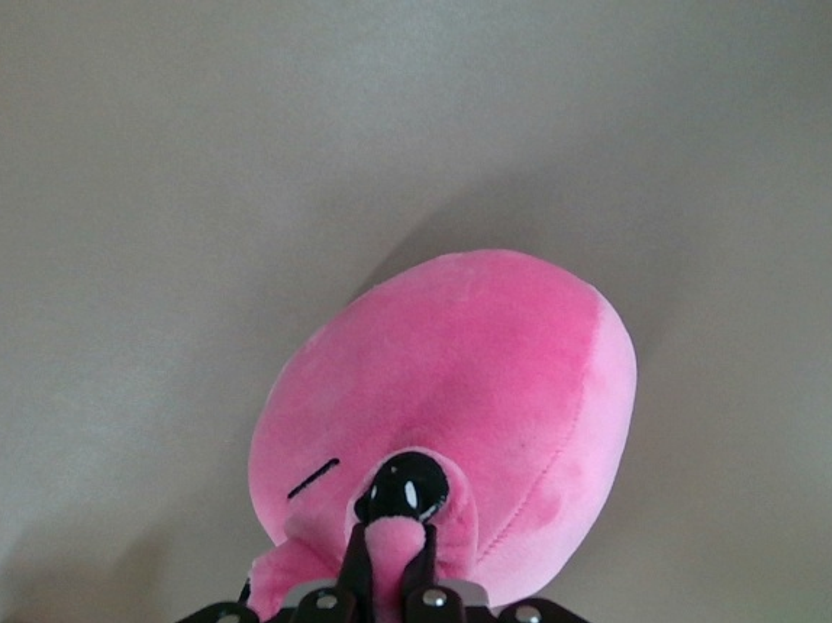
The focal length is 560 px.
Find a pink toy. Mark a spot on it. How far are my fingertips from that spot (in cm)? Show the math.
Where the fingertips would meet: pixel (394, 554), depth ≈ 16.4 cm
Pink toy: pixel (483, 362), depth ≈ 18.3 cm
Ahead = object depth - fingertip depth = 18.3 - 16.4 = 1.9 cm
Right of the fingertips ≈ 2.8 cm
Down from the fingertips ≈ -5.6 cm
Straight-line distance = √(ahead² + right² + down²) = √(1.9² + 2.8² + (-5.6)²) = 6.5 cm
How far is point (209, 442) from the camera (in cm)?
34.5
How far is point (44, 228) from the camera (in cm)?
29.8
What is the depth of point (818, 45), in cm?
28.4
